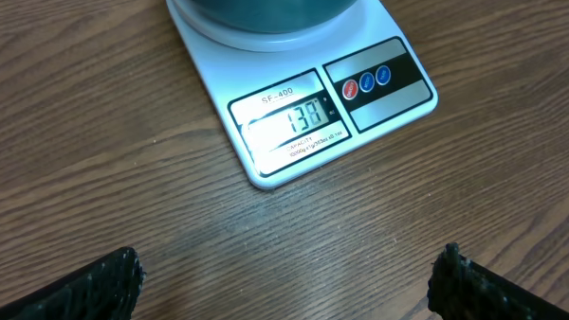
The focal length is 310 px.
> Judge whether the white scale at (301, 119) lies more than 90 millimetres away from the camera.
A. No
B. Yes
B
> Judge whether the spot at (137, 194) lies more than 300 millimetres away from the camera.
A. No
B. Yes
A
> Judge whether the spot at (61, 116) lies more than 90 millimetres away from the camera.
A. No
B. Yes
B
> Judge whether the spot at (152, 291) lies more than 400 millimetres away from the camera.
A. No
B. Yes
A
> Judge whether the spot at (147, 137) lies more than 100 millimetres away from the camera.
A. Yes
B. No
A
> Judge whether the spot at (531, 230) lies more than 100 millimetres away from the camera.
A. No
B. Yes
B
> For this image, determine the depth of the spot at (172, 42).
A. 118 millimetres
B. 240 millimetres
B
